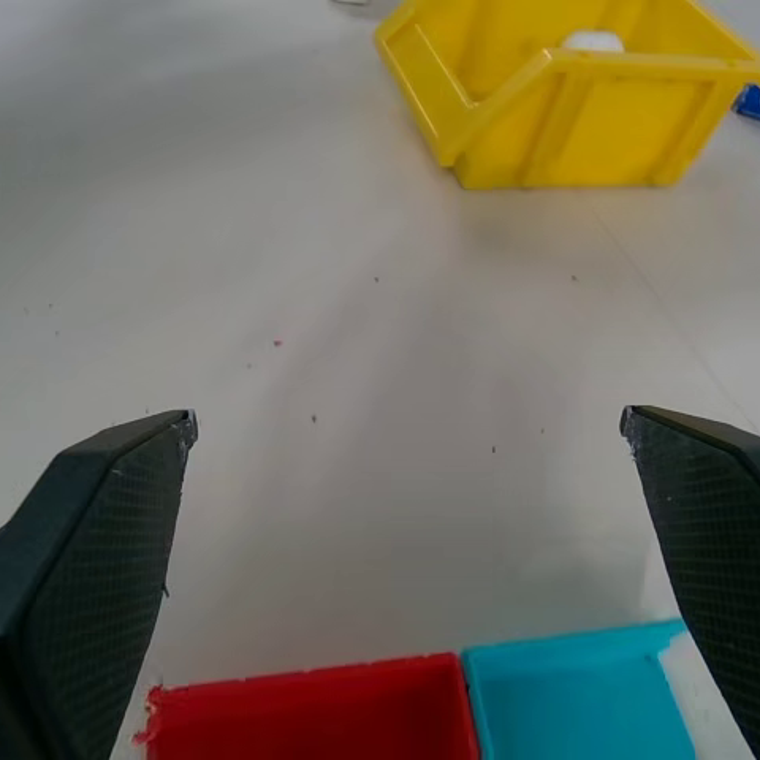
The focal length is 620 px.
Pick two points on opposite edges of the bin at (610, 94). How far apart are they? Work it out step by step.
Actual size ≈ 18.3 cm
Edges: (404, 94), (737, 94)
Apparent size = 737 - 404 = 333 px
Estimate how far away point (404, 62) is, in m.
0.365
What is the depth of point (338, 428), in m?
0.239
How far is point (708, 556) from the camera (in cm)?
7.8
